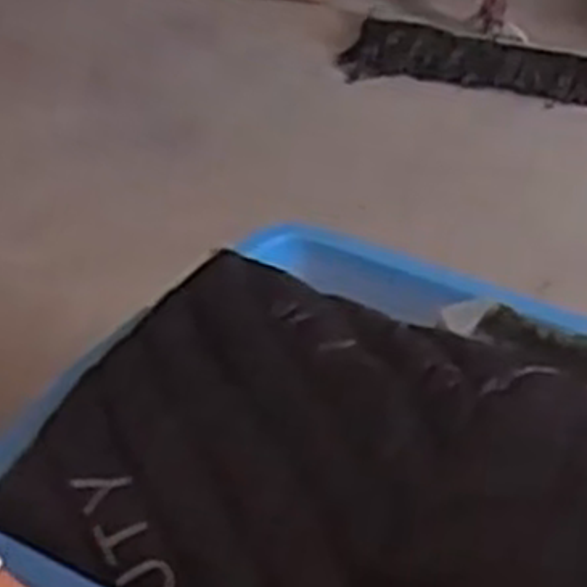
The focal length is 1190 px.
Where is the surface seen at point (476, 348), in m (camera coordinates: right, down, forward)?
(0.146, 0.043, 0.942)

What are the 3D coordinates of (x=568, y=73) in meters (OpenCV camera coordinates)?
(0.484, -0.389, 2.083)

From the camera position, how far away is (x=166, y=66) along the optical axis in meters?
2.057

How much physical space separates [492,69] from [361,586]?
148.6cm

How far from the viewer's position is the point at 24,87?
2.048 meters

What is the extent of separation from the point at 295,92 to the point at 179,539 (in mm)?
1382

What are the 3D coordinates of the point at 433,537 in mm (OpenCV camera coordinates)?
(90, 158, 762)

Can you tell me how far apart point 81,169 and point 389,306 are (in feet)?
3.179

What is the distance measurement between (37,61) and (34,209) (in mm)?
445

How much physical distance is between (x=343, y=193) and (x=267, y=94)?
0.765 ft

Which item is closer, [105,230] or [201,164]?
[105,230]

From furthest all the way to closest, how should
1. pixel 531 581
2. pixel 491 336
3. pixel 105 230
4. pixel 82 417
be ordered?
pixel 105 230 > pixel 491 336 > pixel 82 417 > pixel 531 581

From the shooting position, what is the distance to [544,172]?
195.2 cm

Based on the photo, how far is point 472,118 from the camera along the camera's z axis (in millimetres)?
2041

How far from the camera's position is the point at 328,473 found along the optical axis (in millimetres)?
807

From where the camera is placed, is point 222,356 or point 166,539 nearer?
point 166,539

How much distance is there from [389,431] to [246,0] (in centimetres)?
165.3

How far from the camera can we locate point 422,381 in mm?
878

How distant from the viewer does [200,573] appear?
77.4 centimetres

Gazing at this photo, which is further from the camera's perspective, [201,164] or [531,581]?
[201,164]

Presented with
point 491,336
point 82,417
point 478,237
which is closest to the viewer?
point 82,417

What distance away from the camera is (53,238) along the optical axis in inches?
67.37

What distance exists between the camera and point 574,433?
0.817 m
